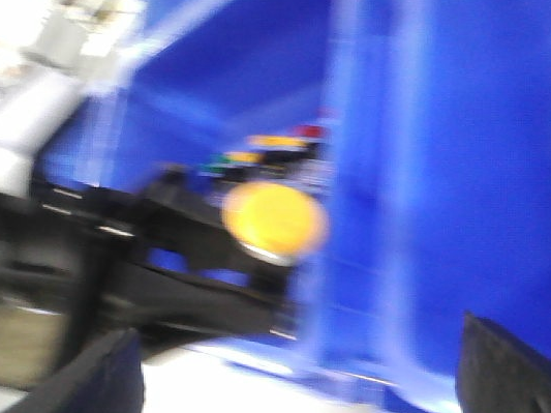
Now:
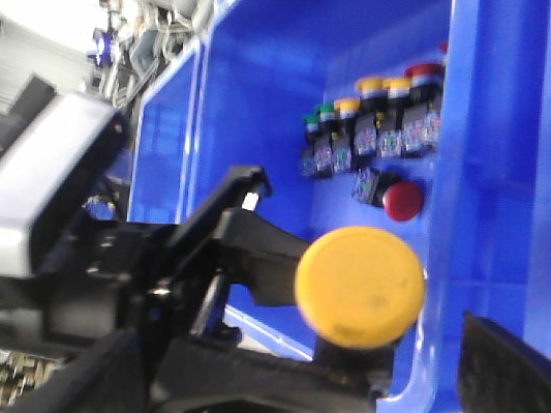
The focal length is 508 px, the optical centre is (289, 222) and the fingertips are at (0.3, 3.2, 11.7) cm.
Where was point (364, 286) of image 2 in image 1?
[286, 219]
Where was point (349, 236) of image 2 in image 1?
[278, 190]
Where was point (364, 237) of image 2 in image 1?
[287, 192]
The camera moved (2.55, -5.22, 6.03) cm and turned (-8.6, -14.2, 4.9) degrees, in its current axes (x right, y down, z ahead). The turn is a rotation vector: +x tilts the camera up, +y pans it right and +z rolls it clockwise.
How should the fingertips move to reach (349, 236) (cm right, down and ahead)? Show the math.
Match in image 1: (278, 190)
Lens distortion: small
Corrected for the turn = (278, 190) rotated by (8.6, 14.2, -4.9) degrees = (401, 106)
Parallax in y = 106 − 236 = -130 px
Pixels from centre = 106 − 222 = -116 px
Depth = (focal length × move down − pixels from centre × move ahead) ÷ parallax = (508 × (-5.22) − (-116) × 6.03) ÷ (-130) = (-2651.76 − (-699.48)) ÷ (-130) = -1952.28 ÷ (-130) = 15.0 cm
Right of the camera = (x − centre x) × depth ÷ focal length = (349 − 289) × 15.0 ÷ 508 = 1.8 cm
Down from the camera = (y − centre y) × depth ÷ focal length = (236 − 222) × 15.0 ÷ 508 = 0.4 cm
Offset = (right, down, depth) − fingertips = (1.8, 0.4, 15.0) − (0.3, 3.2, 11.7) = (1.5, -2.8, 3.3) cm
Between the fingers? no
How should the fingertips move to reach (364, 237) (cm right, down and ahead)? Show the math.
Match in image 1: (287, 192)
Lens distortion: small
Corrected for the turn = (287, 192) rotated by (8.6, 14.2, -4.9) degrees = (411, 107)
Parallax in y = 107 − 237 = -130 px
Pixels from centre = 107 − 222 = -115 px
Depth = (focal length × move down − pixels from centre × move ahead) ÷ parallax = (508 × (-5.22) − (-115) × 6.03) ÷ (-130) = (-2651.76 − (-693.45)) ÷ (-130) = -1958.31 ÷ (-130) = 15.1 cm
Right of the camera = (x − centre x) × depth ÷ focal length = (364 − 289) × 15.1 ÷ 508 = 2.2 cm
Down from the camera = (y − centre y) × depth ÷ focal length = (237 − 222) × 15.1 ÷ 508 = 0.4 cm
Offset = (right, down, depth) − fingertips = (2.2, 0.4, 15.1) − (0.3, 3.2, 11.7) = (1.9, -2.8, 3.4) cm
Between the fingers? no
